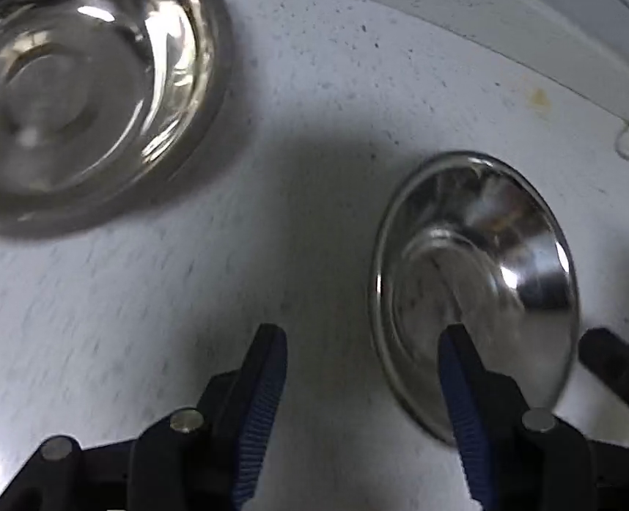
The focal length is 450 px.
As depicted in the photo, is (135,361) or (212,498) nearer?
(212,498)

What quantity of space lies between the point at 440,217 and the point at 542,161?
0.114m

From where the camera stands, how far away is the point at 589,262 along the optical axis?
0.267 m

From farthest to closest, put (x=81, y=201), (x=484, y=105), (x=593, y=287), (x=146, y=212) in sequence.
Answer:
(x=593, y=287), (x=484, y=105), (x=146, y=212), (x=81, y=201)

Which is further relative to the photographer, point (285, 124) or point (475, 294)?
point (475, 294)

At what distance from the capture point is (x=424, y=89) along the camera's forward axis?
220 millimetres

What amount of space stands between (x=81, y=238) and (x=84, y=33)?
82 mm

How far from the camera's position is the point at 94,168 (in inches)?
5.75

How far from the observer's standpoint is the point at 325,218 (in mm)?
184

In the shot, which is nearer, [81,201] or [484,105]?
[81,201]

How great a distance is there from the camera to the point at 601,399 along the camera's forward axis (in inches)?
10.02

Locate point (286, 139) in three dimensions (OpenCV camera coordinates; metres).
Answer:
(-0.012, -0.047, 0.182)

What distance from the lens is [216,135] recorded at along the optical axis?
168mm

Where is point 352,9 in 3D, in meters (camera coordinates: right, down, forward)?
(0.017, -0.125, 0.207)

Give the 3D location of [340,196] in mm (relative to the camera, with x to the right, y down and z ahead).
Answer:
(11, -25, 188)

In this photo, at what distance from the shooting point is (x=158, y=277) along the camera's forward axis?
0.500 feet

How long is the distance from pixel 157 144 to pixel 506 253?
16.8cm

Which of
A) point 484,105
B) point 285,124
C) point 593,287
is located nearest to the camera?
point 285,124

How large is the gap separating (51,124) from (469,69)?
0.729ft

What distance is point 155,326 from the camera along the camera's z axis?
5.88 inches

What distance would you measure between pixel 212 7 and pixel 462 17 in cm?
14.7

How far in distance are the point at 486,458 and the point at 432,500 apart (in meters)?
0.139

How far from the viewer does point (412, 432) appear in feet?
0.613
